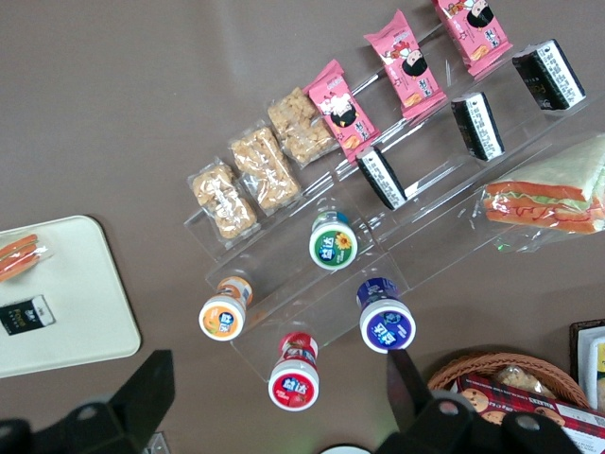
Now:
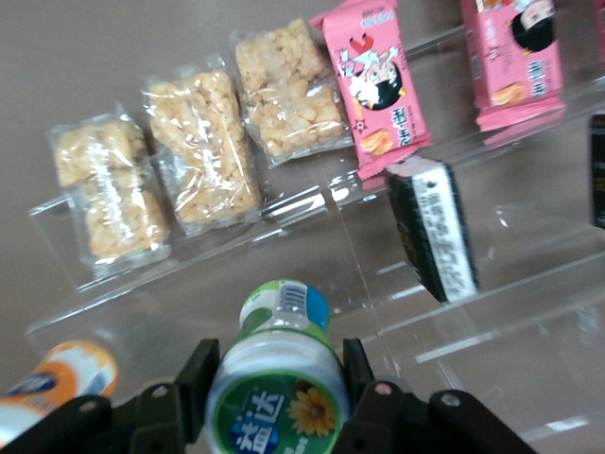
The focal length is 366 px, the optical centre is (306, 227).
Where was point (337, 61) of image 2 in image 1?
[320, 108]
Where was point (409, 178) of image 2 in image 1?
[361, 158]
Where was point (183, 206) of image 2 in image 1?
[262, 200]
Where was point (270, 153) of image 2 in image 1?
[299, 162]
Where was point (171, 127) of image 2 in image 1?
[246, 162]
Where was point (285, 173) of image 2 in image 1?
[310, 169]
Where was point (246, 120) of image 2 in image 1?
[282, 147]
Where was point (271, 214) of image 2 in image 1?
[307, 193]
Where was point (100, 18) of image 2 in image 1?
[195, 114]
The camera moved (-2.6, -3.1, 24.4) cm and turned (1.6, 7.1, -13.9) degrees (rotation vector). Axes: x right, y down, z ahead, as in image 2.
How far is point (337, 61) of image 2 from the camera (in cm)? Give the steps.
In image 1: (320, 108)
Lens distortion: small
Corrected for the turn = (320, 108) rotated by (-1.6, -7.1, 13.9) degrees = (302, 121)
Disparity in y = 121 − 61 = 60 px
Pixels from centre = 121 − 227 = -106 px
Depth = (focal length × move down − pixels from centre × move ahead) ÷ disparity = (366 × (-3.1) − (-106) × 24.4) ÷ 60 = (-1134.6 − (-2586.4)) ÷ 60 = 1451.8 ÷ 60 = 24.2 cm
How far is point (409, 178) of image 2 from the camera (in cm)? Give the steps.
In image 1: (361, 158)
Lens distortion: small
Corrected for the turn = (361, 158) rotated by (-1.6, -7.1, 13.9) degrees = (329, 179)
Disparity in x = 329 − 409 = -80 px
Pixels from centre = 329 − 306 = 23 px
Depth = (focal length × move right − pixels from centre × move ahead) ÷ disparity = (366 × (-2.6) − 23 × 24.4) ÷ (-80) = (-951.6 − 561.2) ÷ (-80) = -1512.8 ÷ (-80) = 18.9 cm
